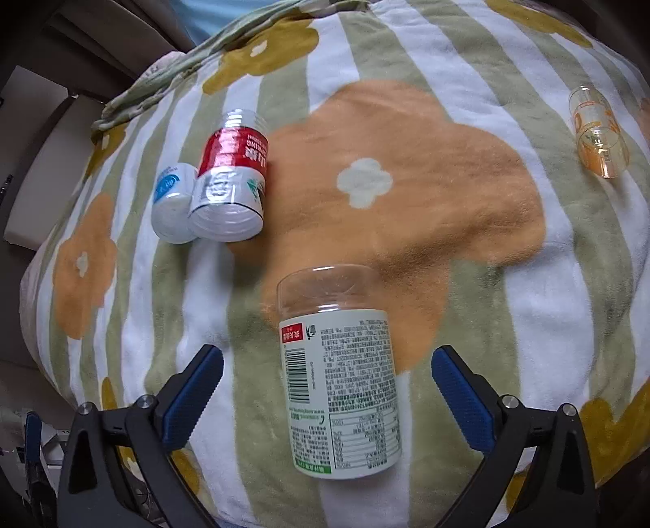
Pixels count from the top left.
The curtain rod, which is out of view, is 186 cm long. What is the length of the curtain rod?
The curtain rod is 186 cm long.

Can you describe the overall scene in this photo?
Several clear plastic containers with printed labels lie on a green and white striped fabric decorated with large orange and mustard-yellow flowers. A black gripper reaches in from the bottom of the picture, with one jaw on each side of a container.

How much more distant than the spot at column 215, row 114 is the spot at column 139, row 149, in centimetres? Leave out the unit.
6.0

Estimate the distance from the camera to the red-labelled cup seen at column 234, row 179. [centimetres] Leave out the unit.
17.0

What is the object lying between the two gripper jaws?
A clear plastic container with a white printed label

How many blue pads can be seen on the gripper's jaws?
There are two blue pads on the gripper's jaws.

